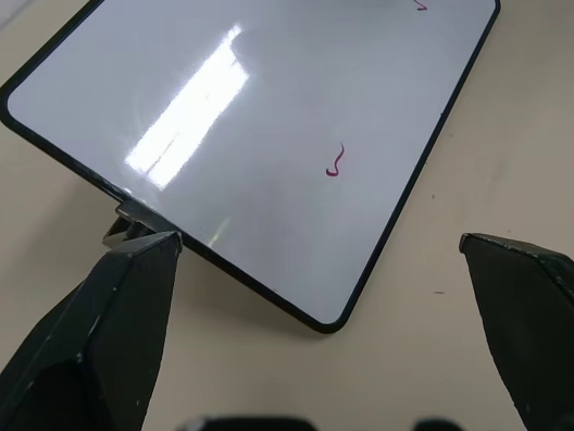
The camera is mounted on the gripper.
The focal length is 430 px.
Prompt: distance from camera to pixel <149, 216>? Give it in cm. Just the number.
Response: 19.2

Prompt: Give me the depth of pixel <306, 298>. Give it in cm. Just the number.
Response: 21.7

Prompt: Compare the depth of pixel <178, 236> and pixel <132, 163>; which is closer to the camera?
Response: pixel <178, 236>

Prompt: I'd like to know the distance between pixel <488, 311> and pixel <85, 147>. Give it in cm. Just the number.
Response: 17.4

Prompt: the camera and pixel <413, 205> less than 10 centimeters apart? (Y/N)
Response: N

